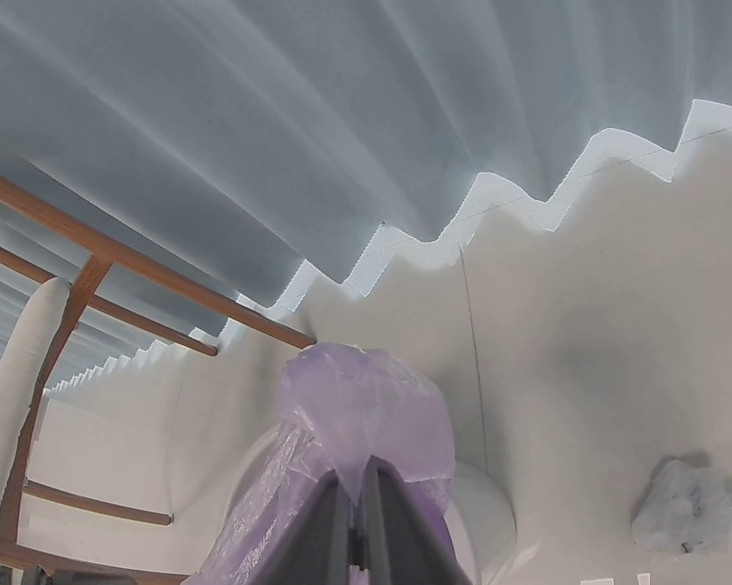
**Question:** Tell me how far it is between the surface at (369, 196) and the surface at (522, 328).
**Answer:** about 11.9in

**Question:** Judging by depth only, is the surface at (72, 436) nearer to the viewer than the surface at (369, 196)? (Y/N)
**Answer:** N

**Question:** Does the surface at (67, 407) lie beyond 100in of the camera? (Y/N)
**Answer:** N

